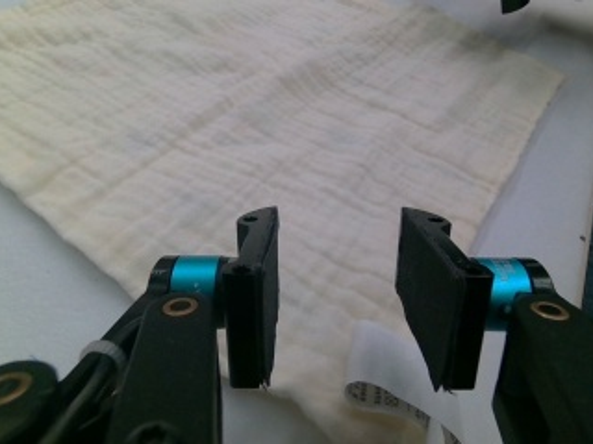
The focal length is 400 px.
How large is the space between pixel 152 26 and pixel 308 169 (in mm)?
153

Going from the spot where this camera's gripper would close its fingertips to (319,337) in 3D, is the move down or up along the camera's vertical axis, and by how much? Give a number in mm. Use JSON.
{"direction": "down", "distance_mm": 34}

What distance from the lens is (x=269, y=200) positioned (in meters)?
0.179

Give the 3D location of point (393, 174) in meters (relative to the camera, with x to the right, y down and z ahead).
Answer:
(0.048, -0.023, 0.199)

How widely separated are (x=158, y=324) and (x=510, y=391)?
6.2 cm

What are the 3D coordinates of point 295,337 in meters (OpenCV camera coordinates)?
(0.000, 0.041, 0.142)

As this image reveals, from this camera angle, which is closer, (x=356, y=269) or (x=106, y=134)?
(x=356, y=269)

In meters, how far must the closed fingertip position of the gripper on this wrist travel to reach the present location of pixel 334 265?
0.050

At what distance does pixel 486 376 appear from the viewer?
0.449 ft

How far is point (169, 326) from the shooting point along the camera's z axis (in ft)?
0.209

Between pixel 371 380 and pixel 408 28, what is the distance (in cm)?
26.6

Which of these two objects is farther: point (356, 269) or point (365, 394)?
point (356, 269)

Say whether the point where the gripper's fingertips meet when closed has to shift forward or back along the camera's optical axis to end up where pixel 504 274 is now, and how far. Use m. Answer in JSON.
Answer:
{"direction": "back", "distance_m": 0.036}

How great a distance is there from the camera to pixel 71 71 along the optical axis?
8.64 inches

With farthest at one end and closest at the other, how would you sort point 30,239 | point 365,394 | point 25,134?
point 25,134, point 30,239, point 365,394

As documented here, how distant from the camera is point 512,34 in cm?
31.7

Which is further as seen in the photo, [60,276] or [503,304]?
[60,276]

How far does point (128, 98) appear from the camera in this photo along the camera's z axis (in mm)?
210

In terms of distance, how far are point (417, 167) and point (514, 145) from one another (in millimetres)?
68

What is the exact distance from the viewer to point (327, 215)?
0.178 meters

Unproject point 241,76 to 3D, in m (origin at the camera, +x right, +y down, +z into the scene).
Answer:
(-0.032, -0.085, 0.235)

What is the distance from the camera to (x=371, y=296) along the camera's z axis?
15.5 centimetres

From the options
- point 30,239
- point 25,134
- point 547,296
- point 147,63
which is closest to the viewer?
point 547,296

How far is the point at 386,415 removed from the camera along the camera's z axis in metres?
0.130

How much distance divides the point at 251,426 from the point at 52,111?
17.4 cm

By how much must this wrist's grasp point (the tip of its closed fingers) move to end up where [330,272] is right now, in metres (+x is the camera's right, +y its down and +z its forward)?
(0.003, 0.013, 0.046)

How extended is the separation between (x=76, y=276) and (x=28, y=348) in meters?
0.028
